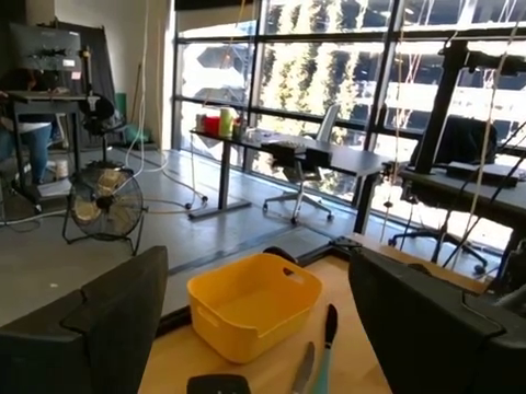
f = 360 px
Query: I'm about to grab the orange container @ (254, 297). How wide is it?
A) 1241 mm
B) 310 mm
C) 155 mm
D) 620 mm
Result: C
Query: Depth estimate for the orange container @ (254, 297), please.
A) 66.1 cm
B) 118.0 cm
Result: A
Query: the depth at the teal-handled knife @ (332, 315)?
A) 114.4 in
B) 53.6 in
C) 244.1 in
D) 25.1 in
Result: D
